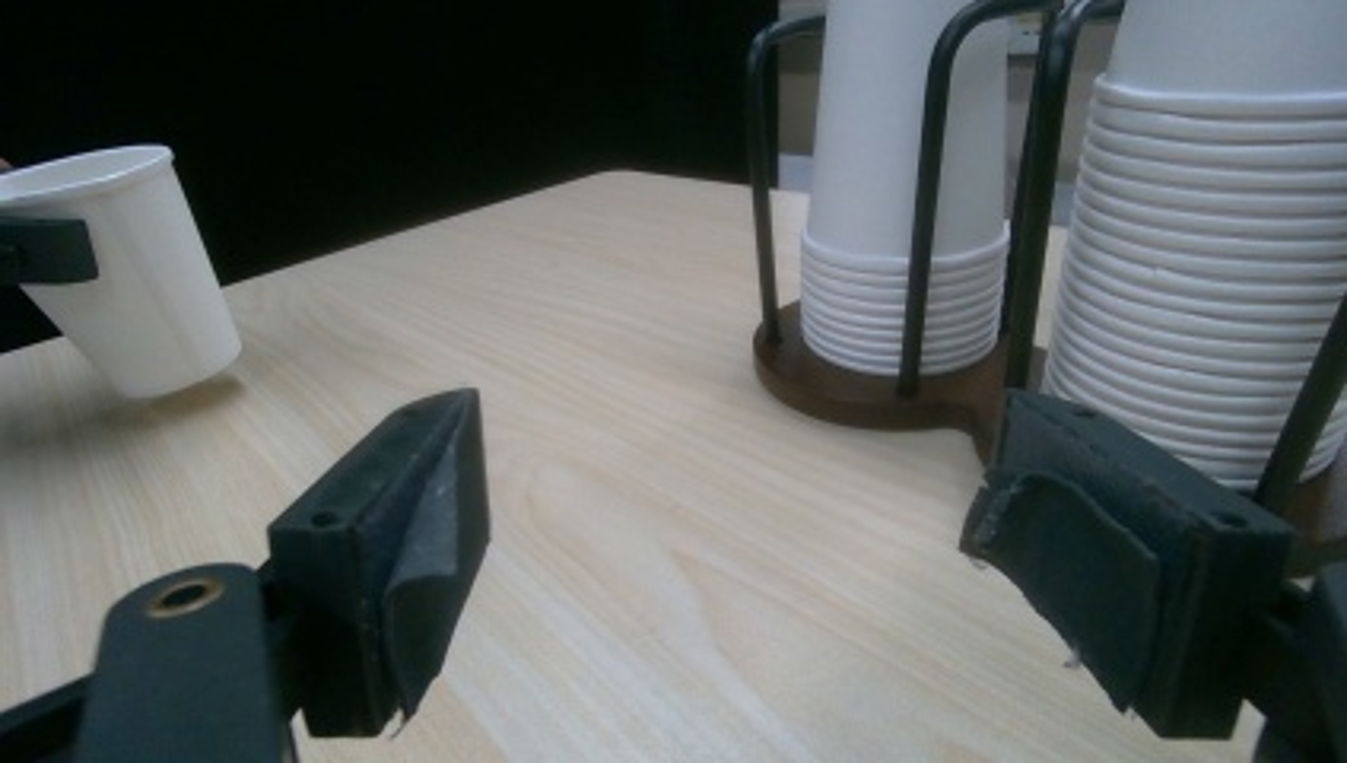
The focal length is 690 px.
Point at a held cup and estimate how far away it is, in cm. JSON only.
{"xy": [135, 271], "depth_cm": 27.5}
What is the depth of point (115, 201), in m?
0.265
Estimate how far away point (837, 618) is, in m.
0.176
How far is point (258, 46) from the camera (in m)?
1.043
